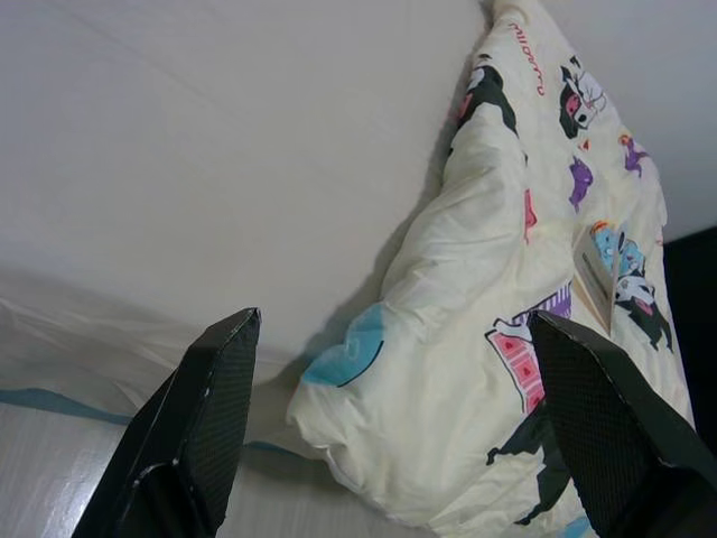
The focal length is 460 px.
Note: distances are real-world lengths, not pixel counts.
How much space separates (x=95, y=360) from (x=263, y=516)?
49.5cm

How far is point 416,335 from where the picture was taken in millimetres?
349

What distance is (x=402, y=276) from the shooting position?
0.389m

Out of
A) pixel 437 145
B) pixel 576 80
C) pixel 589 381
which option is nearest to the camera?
pixel 589 381

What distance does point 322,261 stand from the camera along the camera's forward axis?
0.390 meters

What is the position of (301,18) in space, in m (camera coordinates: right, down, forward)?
(-0.072, -0.269, 0.495)

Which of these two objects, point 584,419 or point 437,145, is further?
point 437,145

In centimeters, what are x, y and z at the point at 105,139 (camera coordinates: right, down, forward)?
(-19.0, -8.5, 31.6)

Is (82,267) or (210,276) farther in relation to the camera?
(210,276)

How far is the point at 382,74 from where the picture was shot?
1.802 feet

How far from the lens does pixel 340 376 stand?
313 millimetres

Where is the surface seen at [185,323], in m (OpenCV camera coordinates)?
(-0.131, 0.049, 0.316)

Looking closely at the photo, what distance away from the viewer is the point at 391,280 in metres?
0.395

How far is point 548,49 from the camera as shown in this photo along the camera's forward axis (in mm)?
861

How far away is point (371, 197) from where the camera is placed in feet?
1.489

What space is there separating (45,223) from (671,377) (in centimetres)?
92.9

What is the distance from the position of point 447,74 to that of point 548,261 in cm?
31.1

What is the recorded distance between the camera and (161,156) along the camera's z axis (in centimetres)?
33.7

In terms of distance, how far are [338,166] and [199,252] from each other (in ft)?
0.574

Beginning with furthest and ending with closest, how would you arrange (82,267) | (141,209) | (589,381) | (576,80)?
(576,80), (141,209), (82,267), (589,381)

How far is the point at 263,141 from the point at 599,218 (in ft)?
2.285

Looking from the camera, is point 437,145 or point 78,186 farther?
point 437,145

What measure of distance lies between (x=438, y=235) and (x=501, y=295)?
0.101 meters
